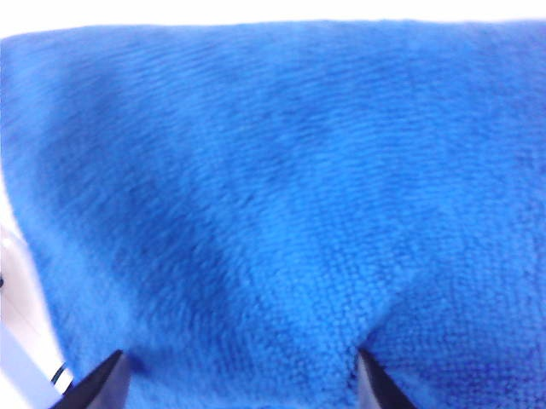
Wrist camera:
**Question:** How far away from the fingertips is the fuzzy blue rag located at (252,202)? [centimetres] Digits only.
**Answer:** 3.8

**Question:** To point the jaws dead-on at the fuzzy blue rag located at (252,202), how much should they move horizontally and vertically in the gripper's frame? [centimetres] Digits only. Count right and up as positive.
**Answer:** (0.2, 3.0)

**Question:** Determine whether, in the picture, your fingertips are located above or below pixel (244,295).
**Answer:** below

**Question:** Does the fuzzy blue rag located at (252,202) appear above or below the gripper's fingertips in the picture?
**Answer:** above

